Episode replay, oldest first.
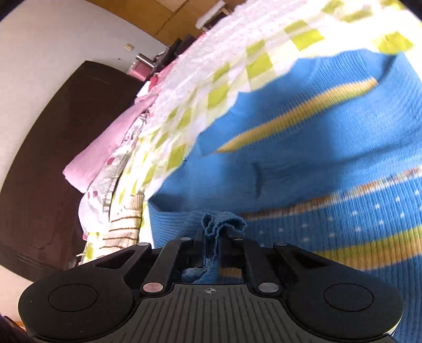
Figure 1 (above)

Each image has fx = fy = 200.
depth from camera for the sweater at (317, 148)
Somewhere near 0.171 meters.
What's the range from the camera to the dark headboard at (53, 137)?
That's 0.878 meters.
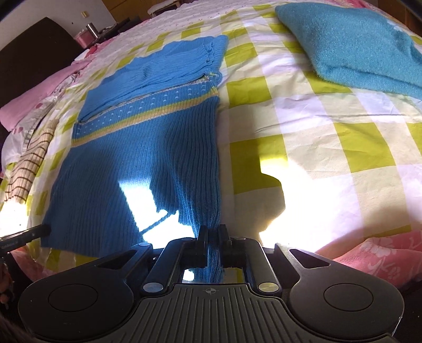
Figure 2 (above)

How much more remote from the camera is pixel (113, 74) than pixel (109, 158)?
It's 0.160 meters deeper.
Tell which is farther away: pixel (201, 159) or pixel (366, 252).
Probably pixel (201, 159).
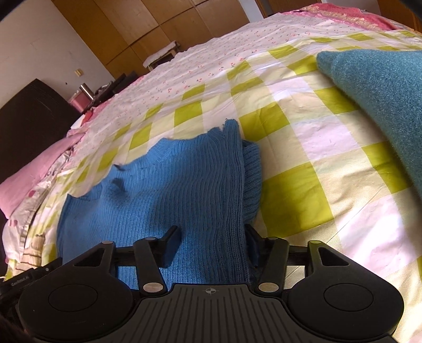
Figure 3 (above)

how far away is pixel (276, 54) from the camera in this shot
It's about 0.339 meters away.
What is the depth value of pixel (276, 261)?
Close to 0.073 meters.
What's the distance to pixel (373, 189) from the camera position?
The camera is 0.117 meters from pixel (373, 189).
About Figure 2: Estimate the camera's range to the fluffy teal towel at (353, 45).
The fluffy teal towel at (353, 45) sits about 0.137 meters away.
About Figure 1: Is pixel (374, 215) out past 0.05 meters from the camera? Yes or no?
Yes
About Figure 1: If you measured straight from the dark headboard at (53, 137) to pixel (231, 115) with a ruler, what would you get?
That's roughly 1.153 meters.
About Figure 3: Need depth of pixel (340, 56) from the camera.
Around 0.154 meters.
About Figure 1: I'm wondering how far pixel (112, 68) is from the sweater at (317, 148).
That's roughly 1.643 meters.
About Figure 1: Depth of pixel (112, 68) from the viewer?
Pixel (112, 68) sits about 1.237 meters away.
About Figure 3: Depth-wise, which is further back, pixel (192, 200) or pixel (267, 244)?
Pixel (192, 200) is farther.
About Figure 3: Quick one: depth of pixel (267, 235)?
0.147 meters.
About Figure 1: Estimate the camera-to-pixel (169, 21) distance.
It's roughly 1.627 meters from the lens.
